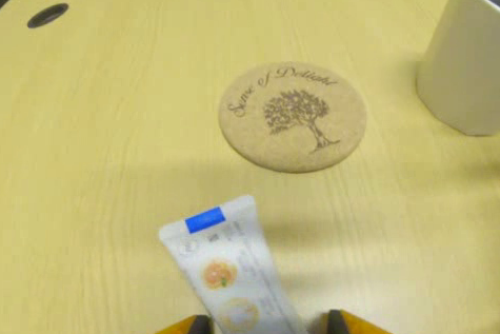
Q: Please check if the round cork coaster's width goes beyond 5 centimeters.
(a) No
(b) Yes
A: (b)
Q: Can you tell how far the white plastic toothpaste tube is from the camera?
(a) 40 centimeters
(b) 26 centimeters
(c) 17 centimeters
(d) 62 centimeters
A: (c)
